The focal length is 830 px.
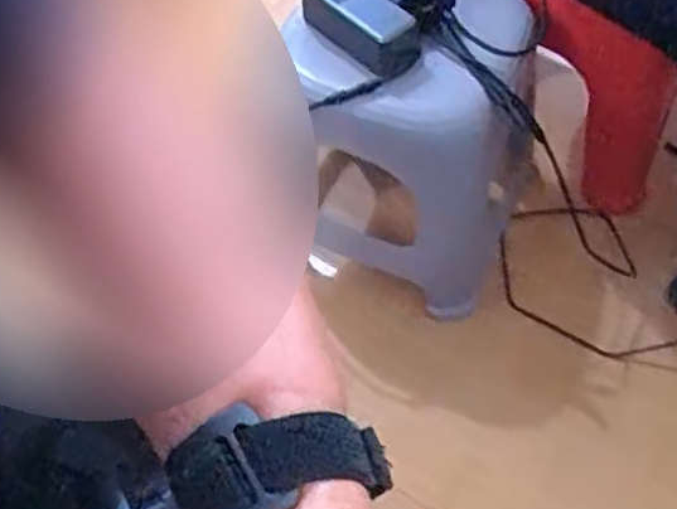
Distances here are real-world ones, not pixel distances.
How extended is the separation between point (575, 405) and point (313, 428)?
32.62 inches

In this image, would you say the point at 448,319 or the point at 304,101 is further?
the point at 448,319

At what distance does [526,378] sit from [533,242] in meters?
0.192

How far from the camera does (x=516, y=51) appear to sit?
943mm

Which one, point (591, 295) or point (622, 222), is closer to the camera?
point (591, 295)

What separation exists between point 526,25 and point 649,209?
1.229 ft

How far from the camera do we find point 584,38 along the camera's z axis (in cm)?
103.6

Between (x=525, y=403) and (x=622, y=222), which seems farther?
(x=622, y=222)

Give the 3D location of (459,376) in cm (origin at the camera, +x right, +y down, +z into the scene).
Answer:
(15.3, 15.4, 105.0)

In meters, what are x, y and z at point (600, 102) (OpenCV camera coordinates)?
(0.344, -0.199, 1.093)

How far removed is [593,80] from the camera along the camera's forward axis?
1.080 m

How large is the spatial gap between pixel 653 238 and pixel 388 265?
0.419 m

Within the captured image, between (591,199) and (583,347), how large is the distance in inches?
11.36

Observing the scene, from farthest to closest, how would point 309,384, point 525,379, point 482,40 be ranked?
point 525,379
point 482,40
point 309,384

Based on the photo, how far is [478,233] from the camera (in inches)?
40.08

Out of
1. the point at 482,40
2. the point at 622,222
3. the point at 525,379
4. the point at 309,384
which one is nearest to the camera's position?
the point at 309,384

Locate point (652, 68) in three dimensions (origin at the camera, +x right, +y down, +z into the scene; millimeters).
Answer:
(383, -227, 1015)

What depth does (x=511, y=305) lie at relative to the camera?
110.5 centimetres

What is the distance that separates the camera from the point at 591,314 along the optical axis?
3.529 ft

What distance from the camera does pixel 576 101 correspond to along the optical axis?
1.376 m

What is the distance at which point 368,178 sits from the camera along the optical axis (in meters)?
1.247

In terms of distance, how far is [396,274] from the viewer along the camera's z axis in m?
1.027

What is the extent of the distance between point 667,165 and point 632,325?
232 mm
